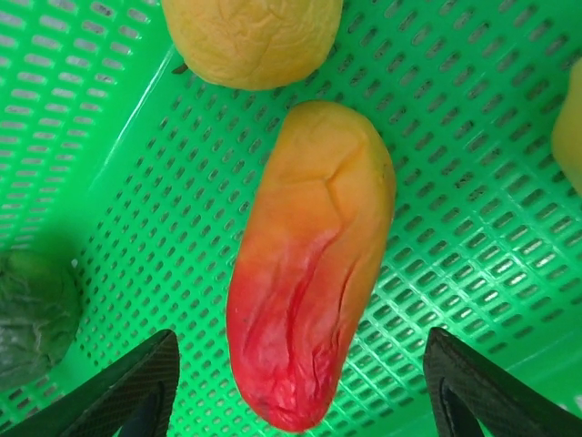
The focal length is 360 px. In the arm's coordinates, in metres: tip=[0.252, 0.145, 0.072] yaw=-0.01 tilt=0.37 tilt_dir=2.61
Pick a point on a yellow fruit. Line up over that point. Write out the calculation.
Yellow fruit: pixel (245, 45)
Where the gripper would land: (317, 319)
Offset right in the image ~ -0.022 m
Offset up in the image ~ 0.079 m
Image right, in the arm's axes = (cos(yaw), sin(yaw)) = (cos(-0.01), sin(-0.01)) = (1.000, -0.010)
Image up, in the arm's axes = (-sin(yaw), cos(yaw)) = (0.010, 1.000)
Move = offset right * image right + offset up * image up = -0.022 * (1.000, -0.010) + 0.079 * (0.010, 1.000) = (-0.021, 0.079) m
Target = tip + move = (0.252, 0.145) + (-0.021, 0.079) = (0.231, 0.224) m
Distance to move = sqrt((-0.021)**2 + 0.079**2) = 0.082 m
Already lined up (within 0.02 m)? 0.082 >= 0.02, so no
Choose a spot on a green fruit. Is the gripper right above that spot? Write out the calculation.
Green fruit: pixel (39, 293)
Where the gripper would land: (317, 319)
Offset right in the image ~ -0.138 m
Offset up in the image ~ -0.018 m (measured parallel to the ground, though from here the point appears above the landing spot)
Image right, in the arm's axes = (cos(yaw), sin(yaw)) = (cos(-0.01), sin(-0.01)) = (1.000, -0.010)
Image up, in the arm's axes = (-sin(yaw), cos(yaw)) = (0.010, 1.000)
Move = offset right * image right + offset up * image up = -0.138 * (1.000, -0.010) + (-0.018) * (0.010, 1.000) = (-0.138, -0.017) m
Target = tip + move = (0.252, 0.145) + (-0.138, -0.017) = (0.114, 0.128) m
Distance to move = sqrt((-0.138)**2 + (-0.017)**2) = 0.139 m
Lined up (within 0.02 m)? 0.139 >= 0.02, so no
